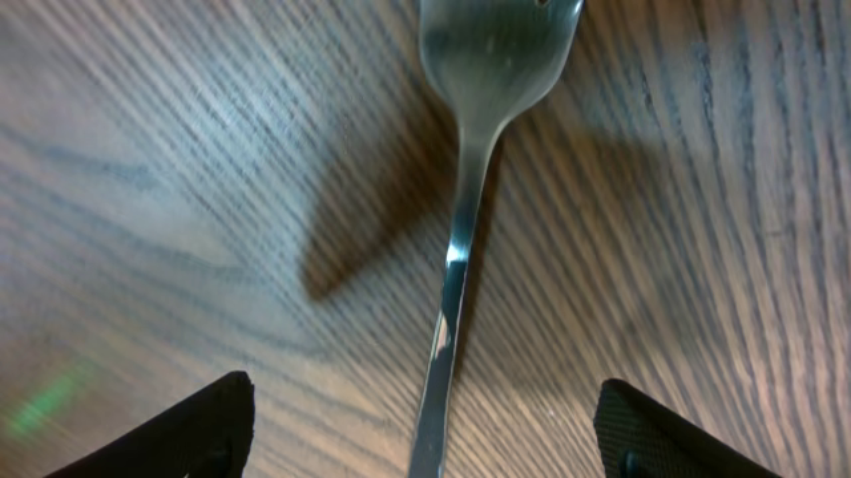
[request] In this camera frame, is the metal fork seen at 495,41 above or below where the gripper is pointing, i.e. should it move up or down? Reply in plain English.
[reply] Seen from the hand camera, aiming at the metal fork seen at 495,41 calls for a shift up.
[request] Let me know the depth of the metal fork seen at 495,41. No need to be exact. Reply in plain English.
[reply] From where the picture was taken, the metal fork seen at 495,41 is about 7 centimeters away.
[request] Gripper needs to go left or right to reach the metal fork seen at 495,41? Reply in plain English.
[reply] In the photo, the metal fork seen at 495,41 is found to the right of the gripper.
